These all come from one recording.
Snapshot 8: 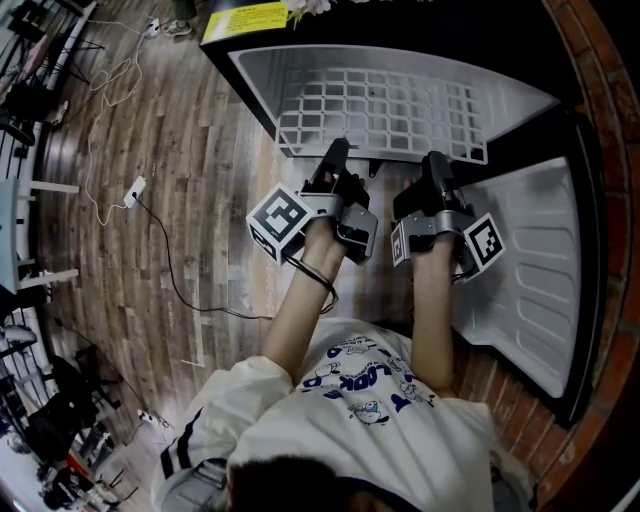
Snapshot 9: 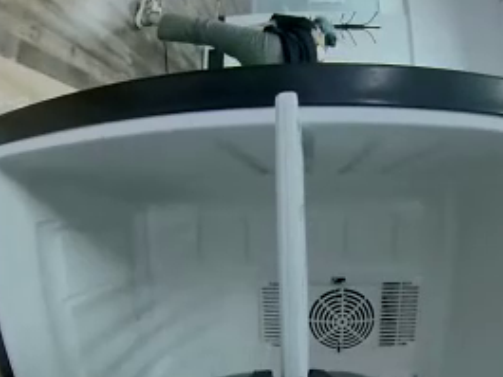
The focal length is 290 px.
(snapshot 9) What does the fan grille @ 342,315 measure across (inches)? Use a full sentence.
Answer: Measured across, the fan grille @ 342,315 comes to 3 in.
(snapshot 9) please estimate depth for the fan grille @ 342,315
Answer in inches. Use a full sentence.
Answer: The fan grille @ 342,315 is at a depth of 14 in.
